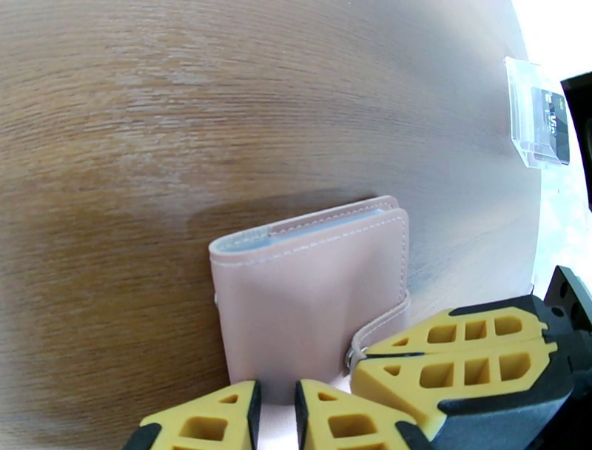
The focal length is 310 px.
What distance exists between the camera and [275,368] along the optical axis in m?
0.086

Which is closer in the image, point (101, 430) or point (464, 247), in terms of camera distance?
point (101, 430)

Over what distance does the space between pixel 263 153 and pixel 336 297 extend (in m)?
0.048

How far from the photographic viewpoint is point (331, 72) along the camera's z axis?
0.097m

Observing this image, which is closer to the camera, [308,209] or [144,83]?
[144,83]

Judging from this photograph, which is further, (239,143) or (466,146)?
(466,146)

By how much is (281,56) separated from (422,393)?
10.6 cm

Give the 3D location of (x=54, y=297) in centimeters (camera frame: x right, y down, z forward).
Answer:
(-5.8, 1.6, 6.1)

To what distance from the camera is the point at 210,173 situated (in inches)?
3.19

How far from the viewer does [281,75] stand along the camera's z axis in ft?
0.287

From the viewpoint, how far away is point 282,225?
9.0 centimetres

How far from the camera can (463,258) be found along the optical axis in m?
0.175

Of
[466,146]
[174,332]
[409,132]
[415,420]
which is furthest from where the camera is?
[466,146]

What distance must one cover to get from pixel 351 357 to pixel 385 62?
0.118 meters

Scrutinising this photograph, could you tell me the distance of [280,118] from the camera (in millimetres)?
90

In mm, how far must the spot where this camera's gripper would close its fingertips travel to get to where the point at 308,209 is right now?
58

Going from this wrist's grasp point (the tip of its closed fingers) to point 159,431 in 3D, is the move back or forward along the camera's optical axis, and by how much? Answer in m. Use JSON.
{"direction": "back", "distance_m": 0.033}

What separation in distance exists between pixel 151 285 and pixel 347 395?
2.36 inches

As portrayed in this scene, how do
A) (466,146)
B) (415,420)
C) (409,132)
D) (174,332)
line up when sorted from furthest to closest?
1. (466,146)
2. (409,132)
3. (174,332)
4. (415,420)

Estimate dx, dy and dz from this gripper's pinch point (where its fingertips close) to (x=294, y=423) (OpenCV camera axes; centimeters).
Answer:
(0.2, 1.8, 0.4)

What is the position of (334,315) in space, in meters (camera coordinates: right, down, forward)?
(0.017, 0.025, 0.094)

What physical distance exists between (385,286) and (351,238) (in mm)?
28

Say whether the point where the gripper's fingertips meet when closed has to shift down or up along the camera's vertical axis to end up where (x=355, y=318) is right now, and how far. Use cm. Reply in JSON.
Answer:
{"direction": "up", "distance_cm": 2.0}

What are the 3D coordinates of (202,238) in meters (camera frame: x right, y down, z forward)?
(-0.021, 0.001, 0.082)

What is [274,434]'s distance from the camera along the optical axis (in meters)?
0.091

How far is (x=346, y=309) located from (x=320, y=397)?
3.1 centimetres

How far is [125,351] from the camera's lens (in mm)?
74
